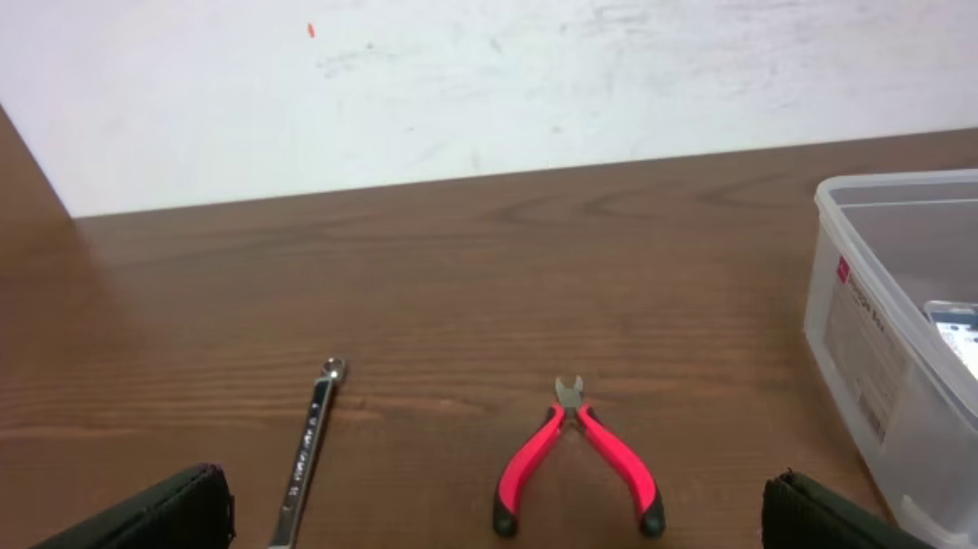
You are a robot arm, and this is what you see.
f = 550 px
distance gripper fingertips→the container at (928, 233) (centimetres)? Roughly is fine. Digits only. 33
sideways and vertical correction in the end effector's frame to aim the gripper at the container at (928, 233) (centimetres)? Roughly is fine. right 25, then down 3
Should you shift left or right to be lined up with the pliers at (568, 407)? right
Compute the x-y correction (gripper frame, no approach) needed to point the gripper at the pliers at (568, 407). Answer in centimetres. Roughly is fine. right 4, then down 12
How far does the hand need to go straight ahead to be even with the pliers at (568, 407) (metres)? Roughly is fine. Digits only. 0.19
